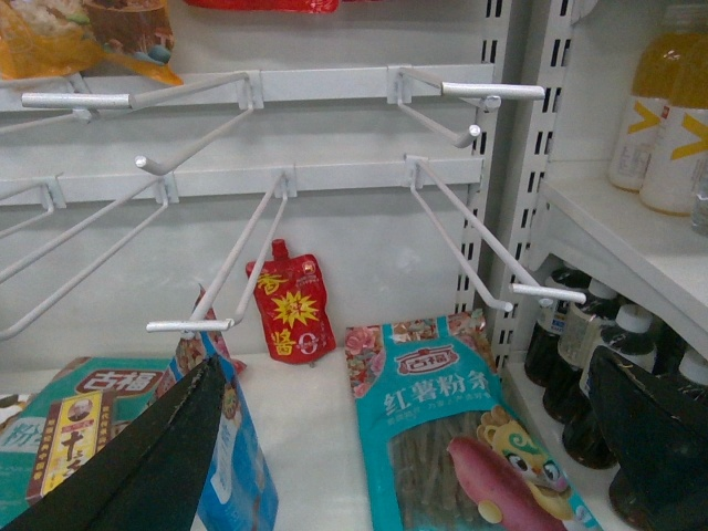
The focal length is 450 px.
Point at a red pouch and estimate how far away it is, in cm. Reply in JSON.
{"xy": [291, 293], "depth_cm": 58.4}
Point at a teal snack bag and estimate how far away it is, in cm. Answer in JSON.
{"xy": [454, 464], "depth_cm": 42.2}
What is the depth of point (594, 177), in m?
0.548
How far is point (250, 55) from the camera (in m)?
0.436
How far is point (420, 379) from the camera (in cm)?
52.8
